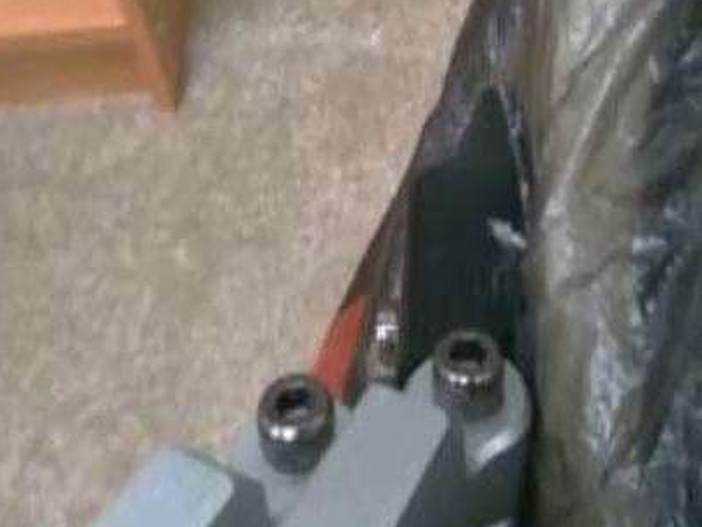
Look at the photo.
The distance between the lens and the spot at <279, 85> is 23 in.
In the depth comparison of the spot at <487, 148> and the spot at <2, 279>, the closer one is the spot at <487, 148>.
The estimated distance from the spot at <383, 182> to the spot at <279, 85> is 4 in.
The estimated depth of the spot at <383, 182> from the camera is 22 in.
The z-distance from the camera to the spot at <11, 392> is 21 in.
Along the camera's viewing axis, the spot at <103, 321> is 21 in out.
